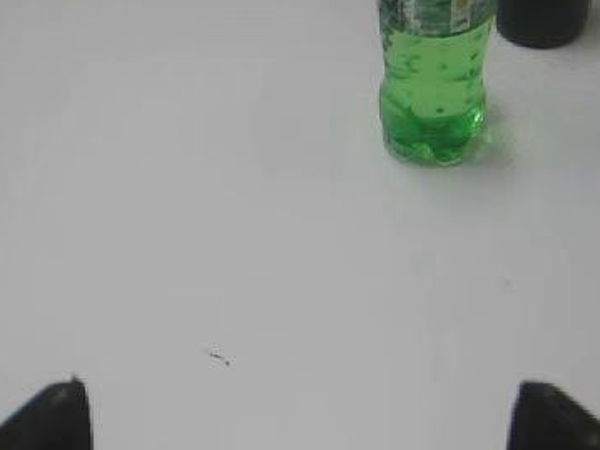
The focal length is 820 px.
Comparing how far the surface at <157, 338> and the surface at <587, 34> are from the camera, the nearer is the surface at <157, 338>.
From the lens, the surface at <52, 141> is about 51.5 cm away.
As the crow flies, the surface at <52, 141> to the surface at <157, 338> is 17.1 cm.
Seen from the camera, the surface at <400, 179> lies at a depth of 47.7 cm.
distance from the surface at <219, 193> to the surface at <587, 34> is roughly 26.4 cm
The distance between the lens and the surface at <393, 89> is 44.6 cm.
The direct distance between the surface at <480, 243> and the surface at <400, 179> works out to 6.3 cm.
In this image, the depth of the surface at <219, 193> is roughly 47.9 cm.
